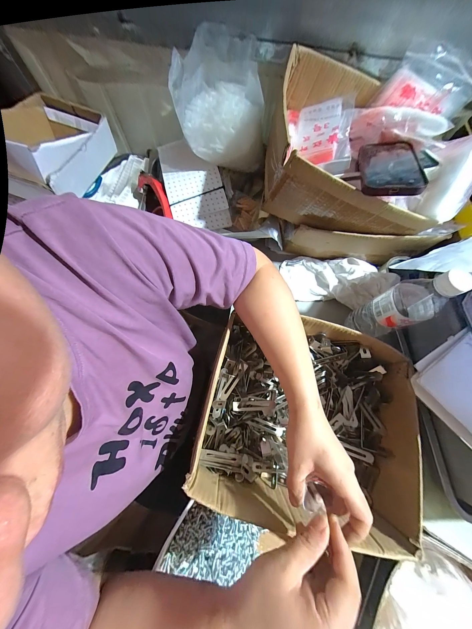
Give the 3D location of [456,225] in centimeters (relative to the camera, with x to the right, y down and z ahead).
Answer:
(40.0, -16.2, 37.3)

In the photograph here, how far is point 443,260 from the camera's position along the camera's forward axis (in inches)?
13.41

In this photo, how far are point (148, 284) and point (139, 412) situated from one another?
169mm

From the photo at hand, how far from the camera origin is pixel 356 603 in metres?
0.162

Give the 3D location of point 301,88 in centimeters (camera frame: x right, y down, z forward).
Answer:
(13.6, -46.5, 42.3)

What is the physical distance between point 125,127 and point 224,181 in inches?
13.61

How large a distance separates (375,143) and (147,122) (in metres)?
0.529

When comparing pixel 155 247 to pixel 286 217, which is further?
pixel 286 217

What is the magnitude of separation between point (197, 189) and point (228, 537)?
2.144ft

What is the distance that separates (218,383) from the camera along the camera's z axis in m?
0.353

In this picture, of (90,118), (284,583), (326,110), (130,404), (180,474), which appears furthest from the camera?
(180,474)

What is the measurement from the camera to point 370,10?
11.21 inches

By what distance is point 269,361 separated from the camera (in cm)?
29.4

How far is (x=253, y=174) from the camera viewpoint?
0.494 m

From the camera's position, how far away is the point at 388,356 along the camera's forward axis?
343 mm

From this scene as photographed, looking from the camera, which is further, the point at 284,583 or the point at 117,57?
the point at 117,57

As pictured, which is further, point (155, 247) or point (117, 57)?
point (117, 57)

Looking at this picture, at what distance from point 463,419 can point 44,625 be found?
482 mm

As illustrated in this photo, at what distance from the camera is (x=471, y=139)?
12.79 inches

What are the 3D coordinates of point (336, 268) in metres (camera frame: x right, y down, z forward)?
(0.243, -0.111, 0.496)

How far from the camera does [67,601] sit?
0.197 metres

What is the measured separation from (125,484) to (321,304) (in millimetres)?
481

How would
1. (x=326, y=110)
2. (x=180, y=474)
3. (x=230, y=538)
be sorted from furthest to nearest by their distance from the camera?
1. (x=180, y=474)
2. (x=326, y=110)
3. (x=230, y=538)
